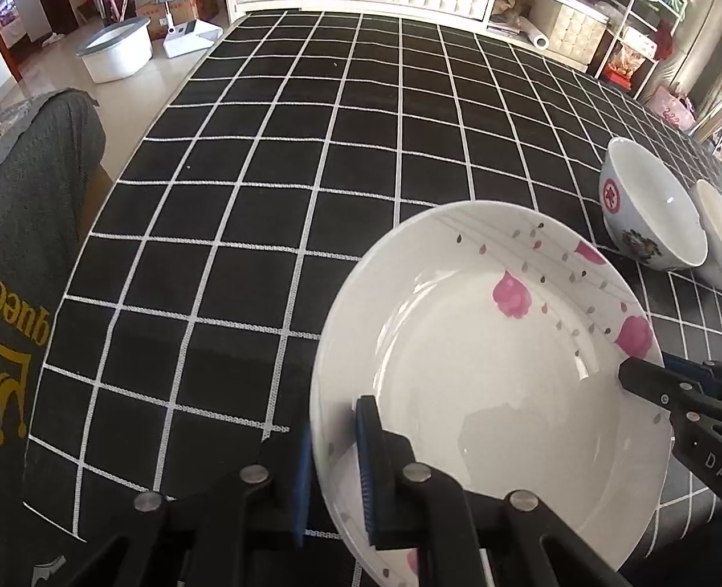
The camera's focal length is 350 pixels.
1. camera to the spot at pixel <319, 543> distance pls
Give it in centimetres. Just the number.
12.7
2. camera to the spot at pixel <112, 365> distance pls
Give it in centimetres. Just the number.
15.2
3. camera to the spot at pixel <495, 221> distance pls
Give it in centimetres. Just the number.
16.1
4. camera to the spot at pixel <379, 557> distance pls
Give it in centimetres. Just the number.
9.0
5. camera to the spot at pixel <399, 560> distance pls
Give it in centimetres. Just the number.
9.3
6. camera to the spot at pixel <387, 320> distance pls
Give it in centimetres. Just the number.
14.7
